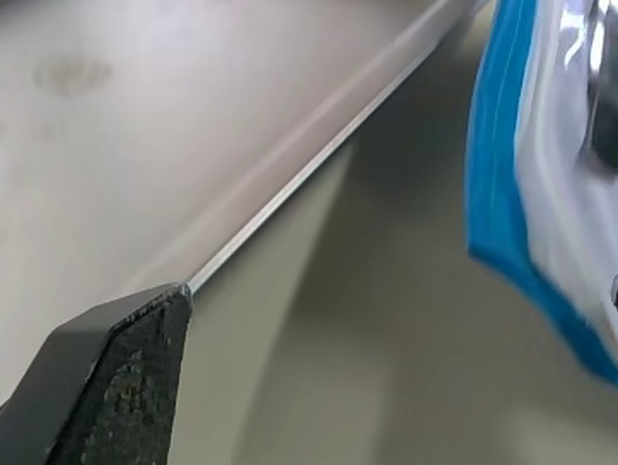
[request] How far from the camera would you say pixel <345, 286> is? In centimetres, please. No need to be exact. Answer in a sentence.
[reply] Looking through the camera, pixel <345, 286> is about 16 cm away.
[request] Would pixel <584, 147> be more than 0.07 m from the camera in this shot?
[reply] yes
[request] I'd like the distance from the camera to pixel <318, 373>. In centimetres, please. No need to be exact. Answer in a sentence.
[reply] From the viewpoint of this photo, pixel <318, 373> is 14 cm away.
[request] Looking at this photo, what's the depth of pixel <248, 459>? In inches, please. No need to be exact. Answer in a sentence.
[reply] Along the camera's viewing axis, pixel <248, 459> is 5 in out.
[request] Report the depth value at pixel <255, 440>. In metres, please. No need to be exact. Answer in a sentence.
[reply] Pixel <255, 440> lies at roughly 0.13 m from the camera.
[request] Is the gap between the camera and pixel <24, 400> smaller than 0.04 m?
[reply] no
